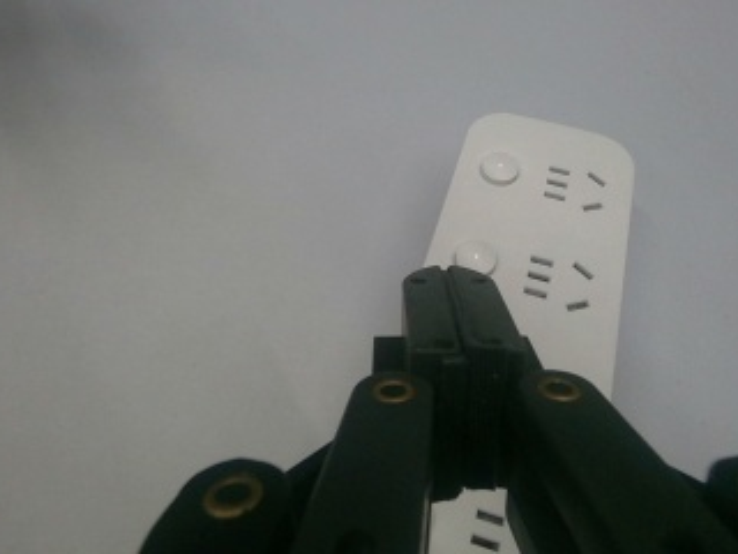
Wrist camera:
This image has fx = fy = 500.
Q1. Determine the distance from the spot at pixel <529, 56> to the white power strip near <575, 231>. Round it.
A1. It's about 0.14 meters.

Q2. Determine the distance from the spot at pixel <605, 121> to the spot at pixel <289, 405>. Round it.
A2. It's about 0.20 meters.

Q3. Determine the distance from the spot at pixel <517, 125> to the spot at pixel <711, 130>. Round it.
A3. It's about 0.12 meters.

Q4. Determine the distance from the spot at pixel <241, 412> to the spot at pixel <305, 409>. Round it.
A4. It's about 0.02 meters.

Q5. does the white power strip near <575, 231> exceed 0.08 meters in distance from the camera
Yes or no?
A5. Yes

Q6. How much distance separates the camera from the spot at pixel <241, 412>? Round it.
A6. Estimated at 0.18 meters.

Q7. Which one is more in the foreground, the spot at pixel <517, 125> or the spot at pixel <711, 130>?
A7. That would be the spot at pixel <517, 125>.

